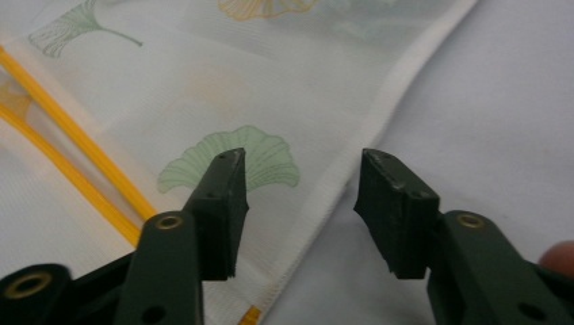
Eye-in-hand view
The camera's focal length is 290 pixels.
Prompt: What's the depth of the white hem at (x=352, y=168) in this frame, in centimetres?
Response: Around 12.3 centimetres.

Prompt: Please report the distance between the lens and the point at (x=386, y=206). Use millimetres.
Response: Around 83 millimetres.

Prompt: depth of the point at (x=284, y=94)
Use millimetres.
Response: Around 166 millimetres.

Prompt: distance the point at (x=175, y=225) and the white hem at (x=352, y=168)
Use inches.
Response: Around 3.0 inches.

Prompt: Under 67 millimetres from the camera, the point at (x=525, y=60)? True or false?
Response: False.

